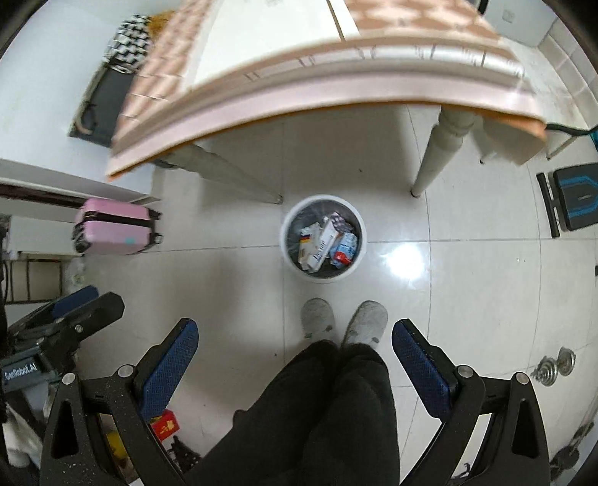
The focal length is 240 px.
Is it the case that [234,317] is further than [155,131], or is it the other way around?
[234,317]

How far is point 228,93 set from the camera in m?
0.244

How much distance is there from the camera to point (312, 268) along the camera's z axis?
68.7 cm

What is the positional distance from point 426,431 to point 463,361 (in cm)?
39.0

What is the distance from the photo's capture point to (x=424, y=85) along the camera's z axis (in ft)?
0.599

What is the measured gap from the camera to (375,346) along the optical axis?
30.28 inches

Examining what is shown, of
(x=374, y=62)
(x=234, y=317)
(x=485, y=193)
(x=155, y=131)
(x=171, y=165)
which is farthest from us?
(x=171, y=165)

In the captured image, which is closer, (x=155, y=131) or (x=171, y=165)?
(x=155, y=131)

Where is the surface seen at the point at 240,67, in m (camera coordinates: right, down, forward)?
(-0.074, -0.230, 0.238)

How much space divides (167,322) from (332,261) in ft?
3.414

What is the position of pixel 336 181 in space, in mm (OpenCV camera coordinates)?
(152, -249, 929)

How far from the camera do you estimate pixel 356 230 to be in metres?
0.701

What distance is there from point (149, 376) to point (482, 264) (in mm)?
1010

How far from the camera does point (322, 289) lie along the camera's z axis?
0.912m

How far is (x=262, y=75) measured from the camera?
227mm

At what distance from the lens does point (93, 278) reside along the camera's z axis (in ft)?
5.009

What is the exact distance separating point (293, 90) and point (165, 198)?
1295mm

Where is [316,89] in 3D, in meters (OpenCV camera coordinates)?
(0.019, -0.167, 0.217)

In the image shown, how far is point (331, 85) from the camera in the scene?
0.211 metres

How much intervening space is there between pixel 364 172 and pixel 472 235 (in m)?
0.507

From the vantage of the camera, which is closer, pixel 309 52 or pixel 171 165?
pixel 309 52

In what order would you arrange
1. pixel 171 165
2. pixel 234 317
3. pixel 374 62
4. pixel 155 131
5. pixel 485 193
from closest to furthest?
pixel 374 62 < pixel 155 131 < pixel 485 193 < pixel 234 317 < pixel 171 165

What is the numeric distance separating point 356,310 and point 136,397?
87.8 cm
